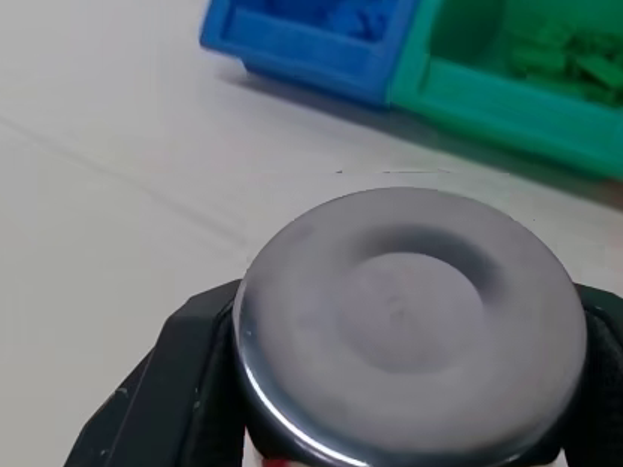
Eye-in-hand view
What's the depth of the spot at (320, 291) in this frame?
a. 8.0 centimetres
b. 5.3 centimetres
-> a
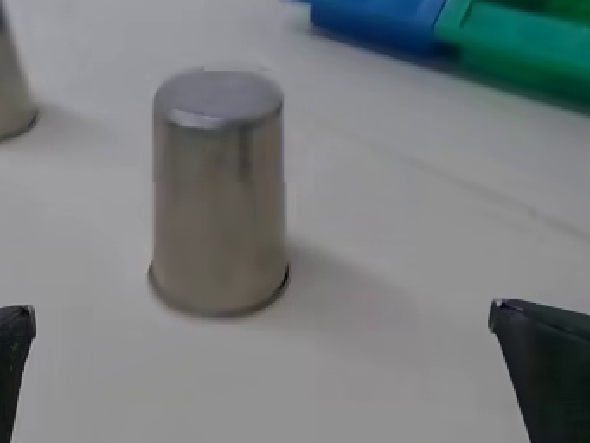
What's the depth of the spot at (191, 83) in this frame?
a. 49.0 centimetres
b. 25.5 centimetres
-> b
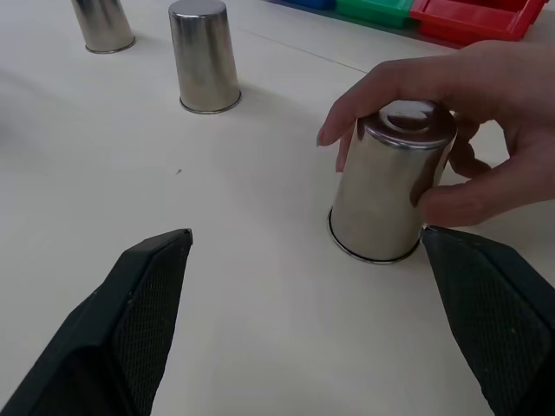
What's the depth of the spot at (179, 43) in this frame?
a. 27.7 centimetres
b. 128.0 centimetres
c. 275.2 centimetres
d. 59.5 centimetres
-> a
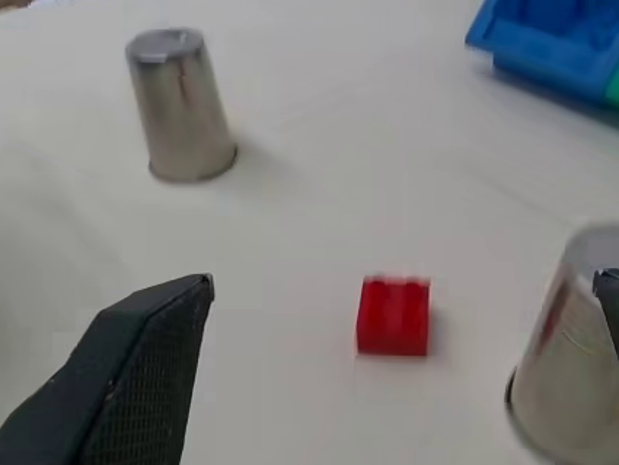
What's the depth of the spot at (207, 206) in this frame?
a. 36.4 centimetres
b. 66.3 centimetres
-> a
